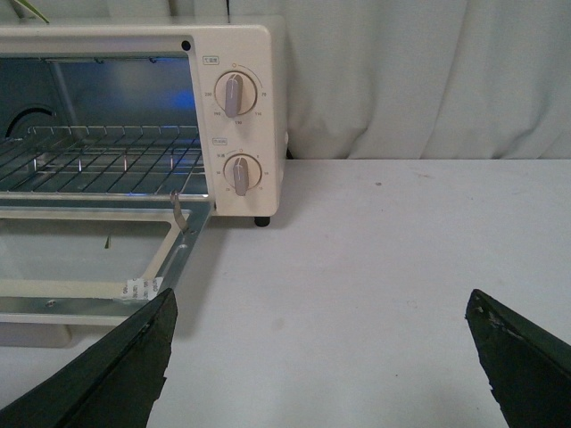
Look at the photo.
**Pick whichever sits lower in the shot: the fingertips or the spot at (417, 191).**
The fingertips

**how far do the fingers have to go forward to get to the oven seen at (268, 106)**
236 mm

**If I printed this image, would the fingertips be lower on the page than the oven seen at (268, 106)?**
Yes

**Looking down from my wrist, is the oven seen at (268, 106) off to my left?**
Yes

